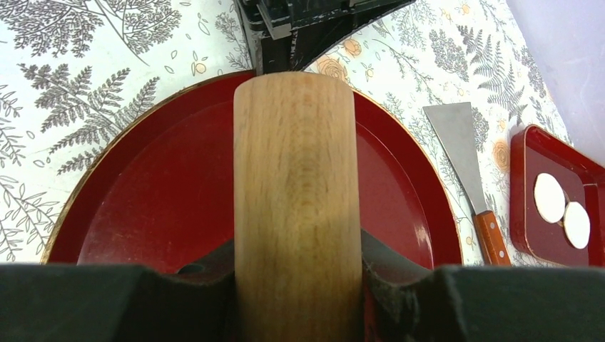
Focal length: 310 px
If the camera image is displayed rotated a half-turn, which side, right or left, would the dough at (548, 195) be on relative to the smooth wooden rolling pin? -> left
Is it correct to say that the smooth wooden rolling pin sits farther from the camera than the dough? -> no
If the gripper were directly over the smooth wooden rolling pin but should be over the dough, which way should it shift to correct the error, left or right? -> right
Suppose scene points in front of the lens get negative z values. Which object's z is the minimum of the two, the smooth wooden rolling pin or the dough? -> the dough
